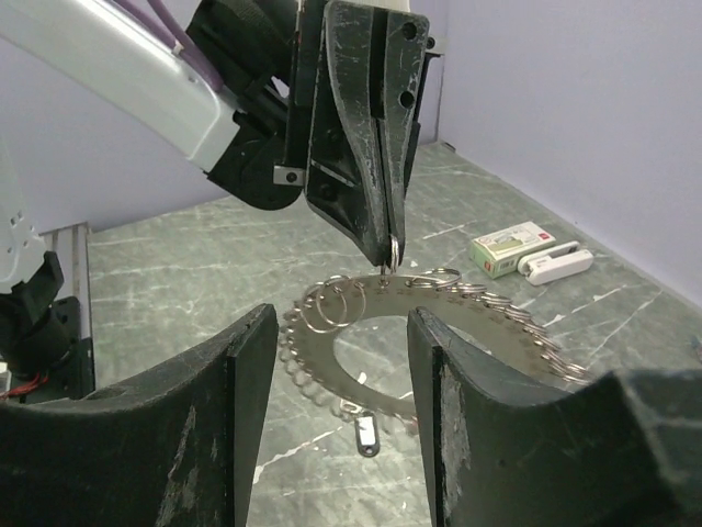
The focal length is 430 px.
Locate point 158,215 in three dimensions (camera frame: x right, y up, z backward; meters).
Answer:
(-0.351, 0.078, -0.750)

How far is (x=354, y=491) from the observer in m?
0.395

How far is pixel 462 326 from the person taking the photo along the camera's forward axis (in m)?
0.544

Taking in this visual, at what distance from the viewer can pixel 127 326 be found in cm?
55.4

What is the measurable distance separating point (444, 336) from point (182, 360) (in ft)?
0.205

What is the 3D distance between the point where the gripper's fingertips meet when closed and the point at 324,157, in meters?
0.106

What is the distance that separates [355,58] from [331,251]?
474mm

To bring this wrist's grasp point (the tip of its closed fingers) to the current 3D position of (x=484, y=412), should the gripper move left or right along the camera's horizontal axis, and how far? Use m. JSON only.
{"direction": "right", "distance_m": 0.021}

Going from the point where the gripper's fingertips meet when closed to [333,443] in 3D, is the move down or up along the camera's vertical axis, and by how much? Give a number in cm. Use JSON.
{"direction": "down", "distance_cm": 16.6}

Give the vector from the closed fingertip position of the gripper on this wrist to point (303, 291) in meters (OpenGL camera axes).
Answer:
(-0.074, -0.026, -0.448)

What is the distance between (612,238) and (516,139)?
0.242 meters

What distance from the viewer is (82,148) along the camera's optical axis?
0.662 meters

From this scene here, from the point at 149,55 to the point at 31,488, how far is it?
294 mm

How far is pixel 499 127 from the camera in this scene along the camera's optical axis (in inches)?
31.70

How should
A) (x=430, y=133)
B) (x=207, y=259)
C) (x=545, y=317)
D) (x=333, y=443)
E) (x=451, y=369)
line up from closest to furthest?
(x=451, y=369) < (x=333, y=443) < (x=545, y=317) < (x=207, y=259) < (x=430, y=133)

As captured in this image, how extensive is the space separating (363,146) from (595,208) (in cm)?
61.2

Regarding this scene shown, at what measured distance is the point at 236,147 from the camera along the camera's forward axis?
0.995 ft

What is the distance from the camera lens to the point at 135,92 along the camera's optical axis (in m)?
0.284

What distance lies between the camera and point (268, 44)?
264 millimetres

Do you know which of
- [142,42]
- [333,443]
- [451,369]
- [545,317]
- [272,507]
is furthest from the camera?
[545,317]

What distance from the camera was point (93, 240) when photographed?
69.9cm

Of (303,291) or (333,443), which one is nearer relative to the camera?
(333,443)

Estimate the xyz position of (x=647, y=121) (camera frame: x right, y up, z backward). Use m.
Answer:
(0.383, 0.184, -0.566)

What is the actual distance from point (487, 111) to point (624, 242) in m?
0.345

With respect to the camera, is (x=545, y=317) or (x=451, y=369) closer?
(x=451, y=369)

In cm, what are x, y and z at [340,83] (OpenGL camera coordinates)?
(-0.9, 8.1, -19.7)

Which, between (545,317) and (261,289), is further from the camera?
(261,289)
